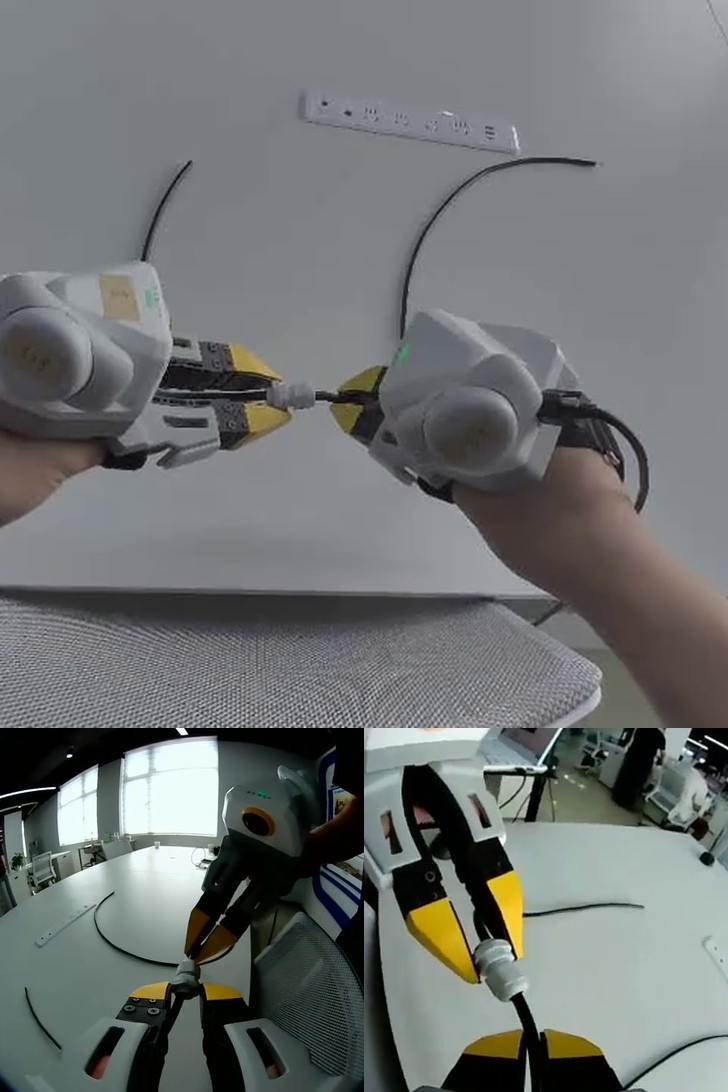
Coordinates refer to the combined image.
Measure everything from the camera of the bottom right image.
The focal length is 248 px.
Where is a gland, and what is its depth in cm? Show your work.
Position in the image: (495, 962)
Endpoints: (484, 940), (512, 997)
Size in the image = √((512 − 484)² + (997 − 940)²) = 64 px
Physical size ≈ 3.1 cm
Distance from the camera = focal length × physical size ÷ size in the image = 248 × 3.1 ÷ 64 = 12.0 cm
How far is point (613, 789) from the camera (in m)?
3.06
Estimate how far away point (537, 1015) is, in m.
0.28
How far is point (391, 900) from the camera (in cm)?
33.8
